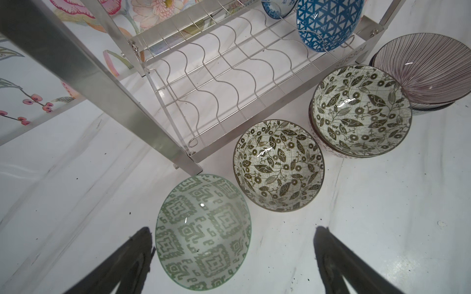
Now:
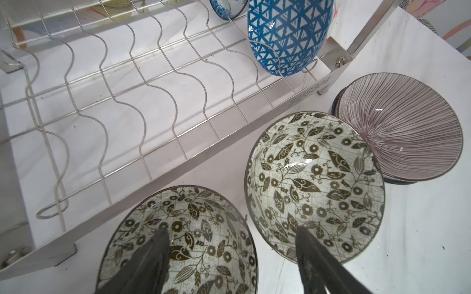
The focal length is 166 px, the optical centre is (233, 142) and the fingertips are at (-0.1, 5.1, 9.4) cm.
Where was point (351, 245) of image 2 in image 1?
[387, 145]
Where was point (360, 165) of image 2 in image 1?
[393, 97]
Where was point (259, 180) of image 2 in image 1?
[317, 119]
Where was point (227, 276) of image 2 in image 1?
[300, 178]
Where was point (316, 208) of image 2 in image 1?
[360, 136]
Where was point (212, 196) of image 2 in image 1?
[288, 125]
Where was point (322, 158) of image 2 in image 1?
[363, 101]
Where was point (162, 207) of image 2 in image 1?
[256, 136]
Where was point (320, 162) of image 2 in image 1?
[362, 105]
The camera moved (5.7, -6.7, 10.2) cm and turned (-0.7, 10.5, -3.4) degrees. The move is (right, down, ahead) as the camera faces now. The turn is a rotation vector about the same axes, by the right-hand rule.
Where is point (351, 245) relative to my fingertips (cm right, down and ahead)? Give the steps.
Same point in image 1: (387, 145)
Lens distortion: small
With the camera's turn undone = (387, 145) rotated by (0.7, -10.5, 3.4) degrees = (338, 150)
Disparity in y = 150 - 245 = -95 px
Pixels from centre = 150 - 142 = 8 px
Depth = (focal length * move down - pixels from centre * move ahead) / disparity = (166 * (-6.7) - 8 * 10.2) / (-95) = (-1112.2 - 81.6) / (-95) = -1193.8 / (-95) = 12.6 cm
Right of the camera ≈ 9.0 cm
Down from the camera ≈ 7.4 cm
From the fingertips = (right, down, depth) - fingertips = (9.0, 7.4, 12.6) - (-0.1, 5.1, 9.4) = (9.1, 2.3, 3.2) cm
If I closed now, would that point be between the fingertips? no
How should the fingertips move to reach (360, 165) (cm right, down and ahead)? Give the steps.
Same point in image 1: (393, 97)
Lens distortion: small, but non-square pixels can throw off triangulation
Estimated depth ≈ 15.1 cm
Right of the camera ≈ 11.7 cm
Down from the camera ≈ 2.0 cm
From the fingertips = (right, down, depth) - fingertips = (11.7, 2.0, 15.1) - (-0.1, 5.1, 9.4) = (11.8, -3.1, 5.7) cm
If I closed now, would that point be between the fingertips? no
